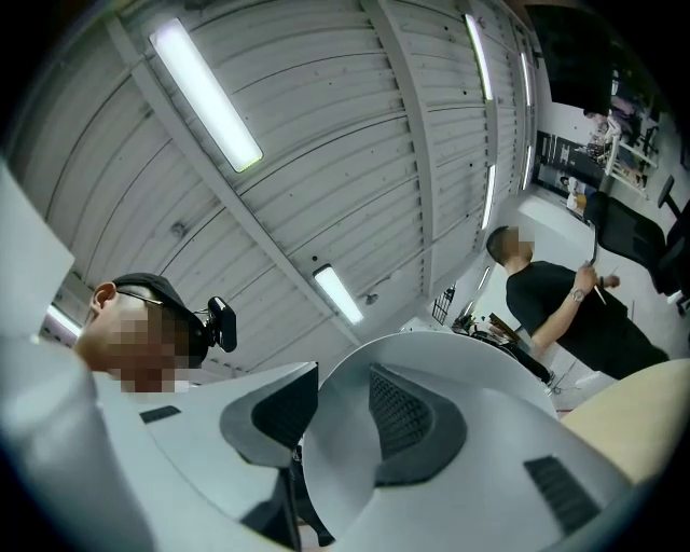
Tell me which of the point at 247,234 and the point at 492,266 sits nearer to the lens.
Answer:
The point at 247,234
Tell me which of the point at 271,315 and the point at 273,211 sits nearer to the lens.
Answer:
The point at 273,211
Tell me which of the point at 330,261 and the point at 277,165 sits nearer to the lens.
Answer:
The point at 277,165
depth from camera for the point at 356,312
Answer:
~2.2 m
